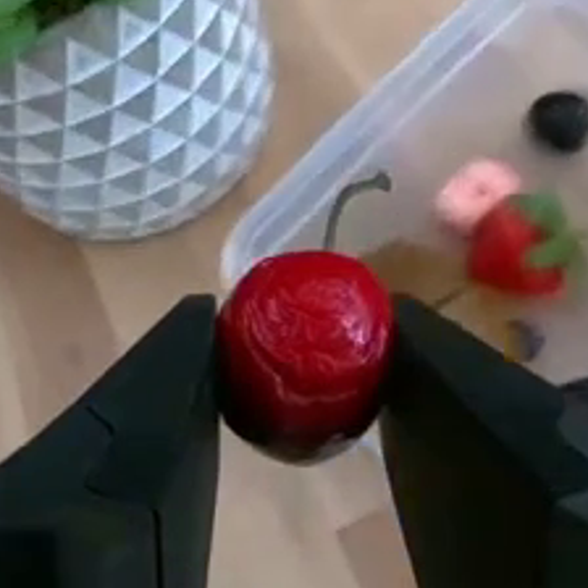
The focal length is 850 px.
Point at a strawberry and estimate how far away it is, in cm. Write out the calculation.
Pixel: (528, 248)
Edges: (471, 244), (581, 244)
Apparent size = 581 - 471 = 110 px
Physical size ~ 3.5 cm
Distance from the camera = focal length * physical size / apparent size = 850 * 3.5 / 110 = 27.0 cm
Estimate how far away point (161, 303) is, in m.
0.336
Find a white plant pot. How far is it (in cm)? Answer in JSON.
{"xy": [108, 127], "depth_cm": 27.9}
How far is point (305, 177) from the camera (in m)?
0.270
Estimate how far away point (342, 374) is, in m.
0.089
